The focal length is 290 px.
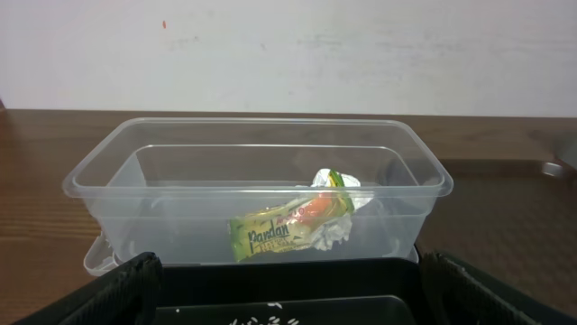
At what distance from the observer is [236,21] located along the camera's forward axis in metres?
0.522

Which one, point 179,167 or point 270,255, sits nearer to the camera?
point 270,255

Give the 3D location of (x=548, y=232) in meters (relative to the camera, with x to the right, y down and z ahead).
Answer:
(0.305, 0.081, 0.343)

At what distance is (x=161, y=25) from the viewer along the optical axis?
0.520m

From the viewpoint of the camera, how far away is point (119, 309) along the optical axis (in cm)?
7.6

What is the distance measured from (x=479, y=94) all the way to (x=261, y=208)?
60.2cm

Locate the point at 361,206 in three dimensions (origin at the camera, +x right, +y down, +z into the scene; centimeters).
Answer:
(5.8, 3.5, 24.1)

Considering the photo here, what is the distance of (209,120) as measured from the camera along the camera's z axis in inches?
13.04

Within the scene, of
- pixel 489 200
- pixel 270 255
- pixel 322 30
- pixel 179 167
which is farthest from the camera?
pixel 322 30

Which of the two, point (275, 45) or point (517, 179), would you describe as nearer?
point (517, 179)

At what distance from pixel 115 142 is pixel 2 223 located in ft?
0.560

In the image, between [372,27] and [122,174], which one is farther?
[372,27]

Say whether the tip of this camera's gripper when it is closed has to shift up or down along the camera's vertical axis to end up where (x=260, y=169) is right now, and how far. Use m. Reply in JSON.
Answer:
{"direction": "up", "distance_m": 0.027}

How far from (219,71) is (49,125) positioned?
33.1 cm

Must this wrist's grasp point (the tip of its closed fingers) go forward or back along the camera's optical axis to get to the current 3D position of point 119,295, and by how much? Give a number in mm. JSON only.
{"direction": "back", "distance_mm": 20}

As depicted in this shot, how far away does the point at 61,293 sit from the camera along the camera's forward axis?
258 millimetres

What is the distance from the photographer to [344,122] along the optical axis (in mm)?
338

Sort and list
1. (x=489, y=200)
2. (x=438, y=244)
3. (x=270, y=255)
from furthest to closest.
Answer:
(x=489, y=200)
(x=438, y=244)
(x=270, y=255)

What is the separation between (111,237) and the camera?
0.845 feet

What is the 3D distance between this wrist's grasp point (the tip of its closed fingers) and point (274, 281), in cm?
17.0

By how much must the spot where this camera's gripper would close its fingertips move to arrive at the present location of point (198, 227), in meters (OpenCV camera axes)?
(-0.078, 0.022, 0.157)

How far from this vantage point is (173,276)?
238 millimetres

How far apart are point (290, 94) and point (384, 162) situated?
301 mm

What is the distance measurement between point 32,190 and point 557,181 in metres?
0.738

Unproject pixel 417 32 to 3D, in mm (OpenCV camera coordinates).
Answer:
(240, -248, 549)

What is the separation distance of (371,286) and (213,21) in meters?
0.494

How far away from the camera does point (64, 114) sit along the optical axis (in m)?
0.579
